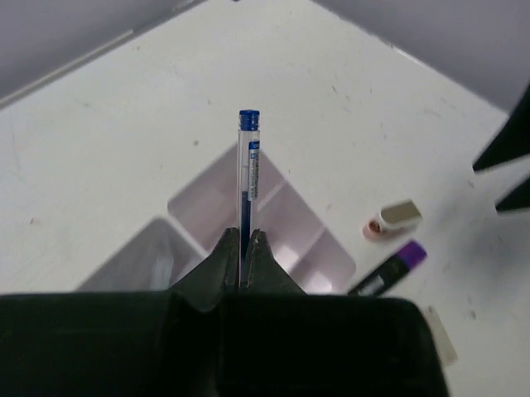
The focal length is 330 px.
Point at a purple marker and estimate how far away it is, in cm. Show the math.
Pixel: (411, 255)
Endpoints: (380, 265), (395, 283)
Span in the image = √((395 − 380)² + (283 − 265)²) = 23 px
Physical span ≈ 2.4 cm
Distance = focal length × physical span / span in the image = 330 × 2.4 / 23 = 34.4 cm
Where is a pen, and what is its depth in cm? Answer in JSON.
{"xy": [249, 117], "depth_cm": 13.1}
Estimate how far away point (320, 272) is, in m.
0.357
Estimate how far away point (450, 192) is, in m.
0.432
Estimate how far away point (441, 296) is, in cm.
36.3
